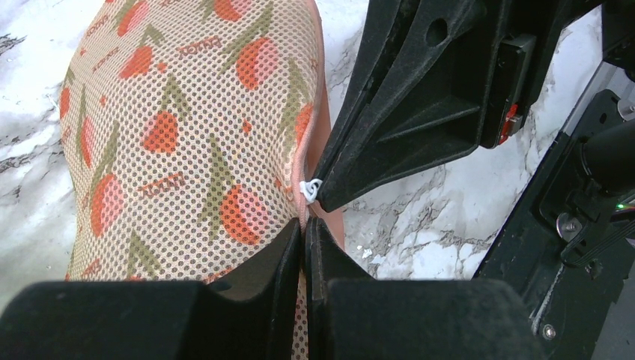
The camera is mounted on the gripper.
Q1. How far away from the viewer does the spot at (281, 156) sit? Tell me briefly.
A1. 0.156 meters, roughly.

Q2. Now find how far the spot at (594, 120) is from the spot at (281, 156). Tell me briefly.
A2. 0.379 meters or so.

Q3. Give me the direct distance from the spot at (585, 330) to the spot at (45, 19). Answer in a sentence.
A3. My estimate is 0.506 meters.

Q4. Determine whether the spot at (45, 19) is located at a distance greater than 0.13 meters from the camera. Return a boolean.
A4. true

